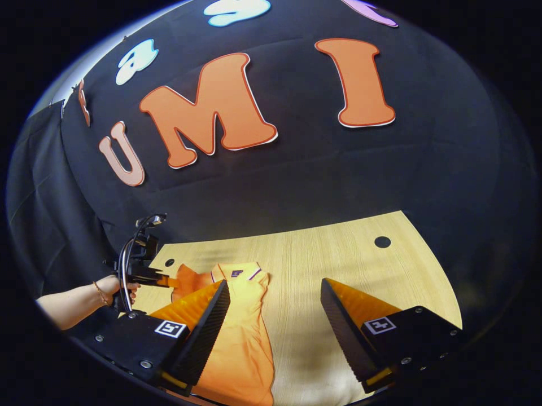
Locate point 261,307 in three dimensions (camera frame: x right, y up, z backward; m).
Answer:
(-0.025, -0.310, -0.401)

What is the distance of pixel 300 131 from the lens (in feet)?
1.352

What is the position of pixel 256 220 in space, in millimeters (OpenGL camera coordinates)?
(-54, -72, -647)

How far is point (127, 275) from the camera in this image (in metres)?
0.261

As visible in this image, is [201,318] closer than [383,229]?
Yes

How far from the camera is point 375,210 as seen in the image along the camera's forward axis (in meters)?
0.546

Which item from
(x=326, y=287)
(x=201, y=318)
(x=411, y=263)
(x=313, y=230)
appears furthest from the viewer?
(x=313, y=230)

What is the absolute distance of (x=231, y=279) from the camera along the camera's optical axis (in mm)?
511

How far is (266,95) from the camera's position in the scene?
35.7cm

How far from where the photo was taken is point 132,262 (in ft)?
0.936

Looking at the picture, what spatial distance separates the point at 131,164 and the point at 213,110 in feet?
1.424

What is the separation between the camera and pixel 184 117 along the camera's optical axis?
15.99 inches

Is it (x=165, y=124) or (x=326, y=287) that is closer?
(x=326, y=287)

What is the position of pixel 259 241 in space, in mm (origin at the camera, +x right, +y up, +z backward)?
(-43, -162, -665)

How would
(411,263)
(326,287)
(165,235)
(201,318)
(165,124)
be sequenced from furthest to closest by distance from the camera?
1. (165,235)
2. (165,124)
3. (411,263)
4. (326,287)
5. (201,318)

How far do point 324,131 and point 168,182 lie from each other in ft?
1.796

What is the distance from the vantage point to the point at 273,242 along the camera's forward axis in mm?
633

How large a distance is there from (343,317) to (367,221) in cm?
56.3

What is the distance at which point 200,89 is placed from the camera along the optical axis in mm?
351

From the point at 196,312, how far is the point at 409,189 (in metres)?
0.634

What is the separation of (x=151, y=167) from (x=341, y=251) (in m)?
0.718

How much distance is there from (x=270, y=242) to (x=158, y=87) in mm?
697

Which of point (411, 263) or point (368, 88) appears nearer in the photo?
point (368, 88)
